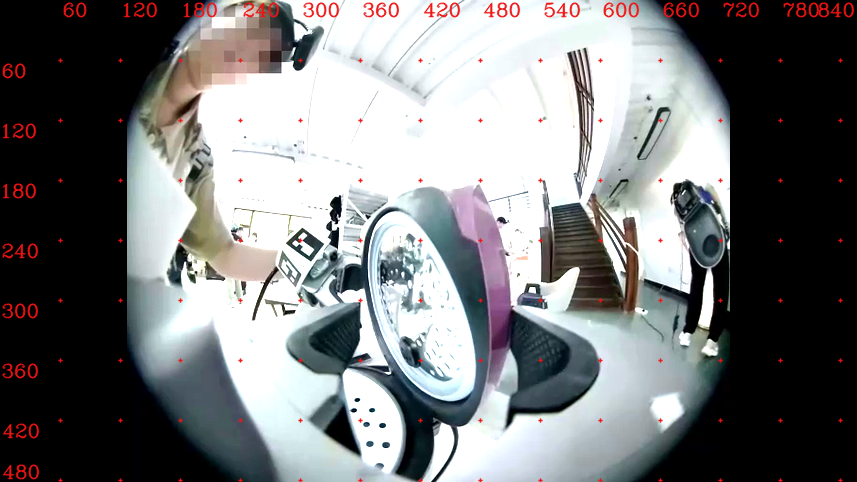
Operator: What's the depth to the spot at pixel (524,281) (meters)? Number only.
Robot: 2.49
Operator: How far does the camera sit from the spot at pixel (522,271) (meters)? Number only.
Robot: 2.43
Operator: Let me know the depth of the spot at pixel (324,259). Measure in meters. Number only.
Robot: 0.21
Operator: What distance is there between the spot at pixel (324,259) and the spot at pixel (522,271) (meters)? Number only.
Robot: 3.00
